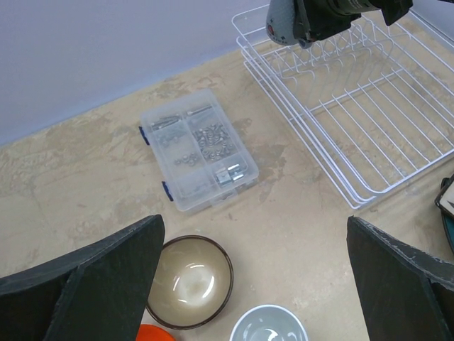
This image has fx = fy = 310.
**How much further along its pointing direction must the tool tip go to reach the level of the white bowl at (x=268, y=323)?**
Looks like 0.021 meters.

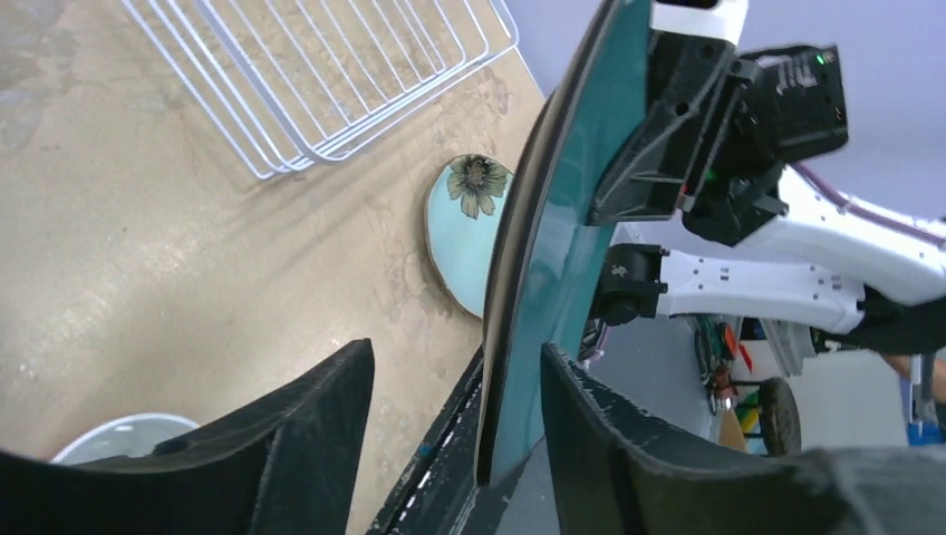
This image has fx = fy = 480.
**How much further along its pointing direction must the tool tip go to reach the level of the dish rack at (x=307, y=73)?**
Looks like 0.349 meters.

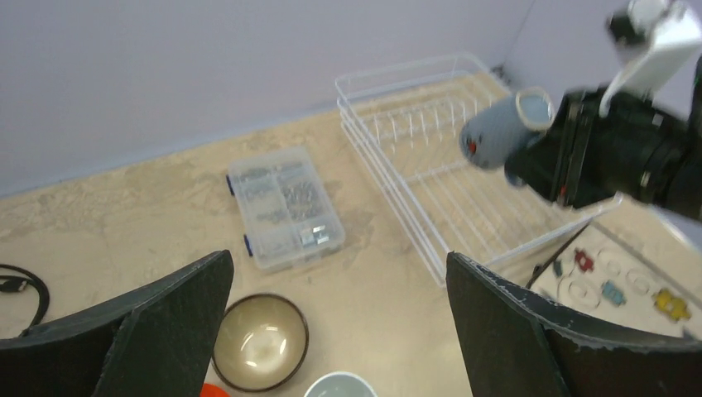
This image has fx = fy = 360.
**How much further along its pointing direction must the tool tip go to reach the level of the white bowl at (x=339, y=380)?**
Looks like 0.025 meters.

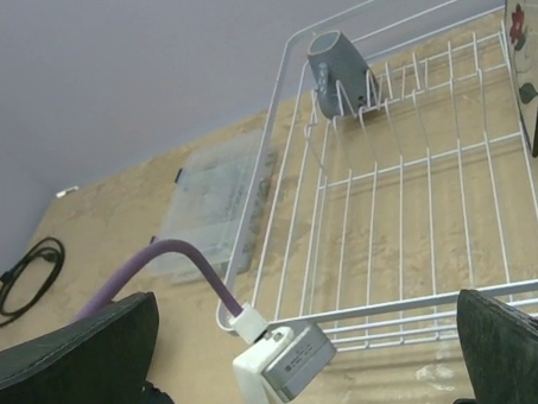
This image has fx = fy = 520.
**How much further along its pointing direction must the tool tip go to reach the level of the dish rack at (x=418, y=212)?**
Looks like 0.272 meters.

